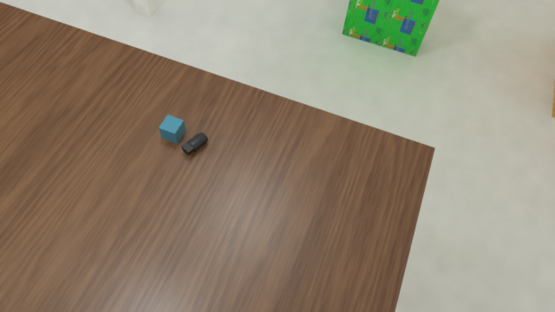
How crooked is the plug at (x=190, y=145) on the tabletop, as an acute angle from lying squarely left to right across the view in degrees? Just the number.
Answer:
47
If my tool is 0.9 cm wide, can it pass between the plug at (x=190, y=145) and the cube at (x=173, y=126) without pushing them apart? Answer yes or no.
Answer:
Yes
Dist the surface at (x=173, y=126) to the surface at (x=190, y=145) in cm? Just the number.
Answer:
4.2
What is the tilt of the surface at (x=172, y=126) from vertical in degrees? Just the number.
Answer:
89
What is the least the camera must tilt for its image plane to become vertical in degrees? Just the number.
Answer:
57
